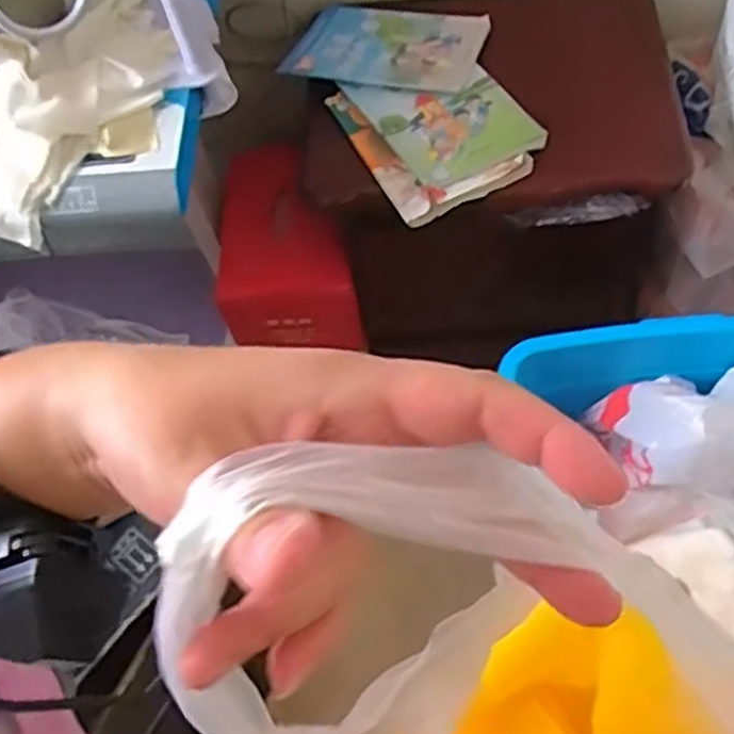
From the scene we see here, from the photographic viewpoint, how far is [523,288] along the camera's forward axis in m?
1.386

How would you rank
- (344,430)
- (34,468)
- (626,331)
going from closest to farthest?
(344,430) → (34,468) → (626,331)

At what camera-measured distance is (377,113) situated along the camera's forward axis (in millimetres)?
1034

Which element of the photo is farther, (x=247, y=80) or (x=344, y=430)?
(x=247, y=80)

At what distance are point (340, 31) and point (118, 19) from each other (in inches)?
14.20

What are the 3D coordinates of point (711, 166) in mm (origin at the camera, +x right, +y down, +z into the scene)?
(514, -300, 1125)

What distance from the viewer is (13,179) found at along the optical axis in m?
0.792

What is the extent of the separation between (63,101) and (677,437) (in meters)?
0.716

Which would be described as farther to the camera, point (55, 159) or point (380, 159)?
point (380, 159)

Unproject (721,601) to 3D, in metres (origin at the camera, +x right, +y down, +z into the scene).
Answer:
(0.428, 0.283, 0.910)

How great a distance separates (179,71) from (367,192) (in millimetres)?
282

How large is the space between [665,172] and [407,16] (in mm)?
454

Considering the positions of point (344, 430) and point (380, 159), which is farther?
point (380, 159)

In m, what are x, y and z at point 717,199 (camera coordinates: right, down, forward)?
(0.506, -0.241, 1.085)

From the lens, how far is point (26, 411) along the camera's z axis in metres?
0.245

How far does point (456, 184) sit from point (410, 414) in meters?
0.811

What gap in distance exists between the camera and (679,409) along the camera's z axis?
30.59 inches

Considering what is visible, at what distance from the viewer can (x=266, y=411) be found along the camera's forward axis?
0.199 m

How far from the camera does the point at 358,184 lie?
103.0 cm

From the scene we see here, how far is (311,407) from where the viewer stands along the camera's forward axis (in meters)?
0.198

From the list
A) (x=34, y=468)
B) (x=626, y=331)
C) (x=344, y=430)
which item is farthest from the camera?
(x=626, y=331)

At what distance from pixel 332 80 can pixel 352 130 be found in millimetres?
88

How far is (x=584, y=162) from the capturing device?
3.208 feet
